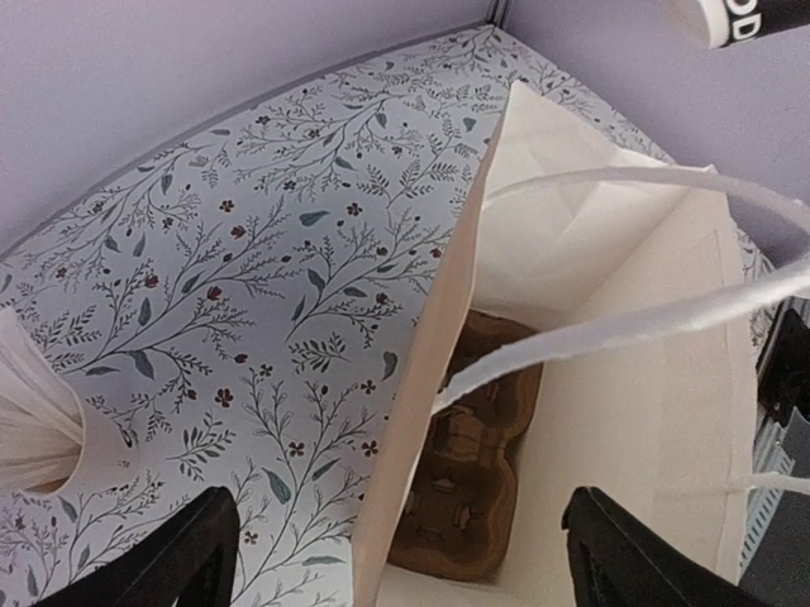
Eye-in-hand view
how far the paper bag at <648, 423> from gripper fingers
Approximately 143 mm
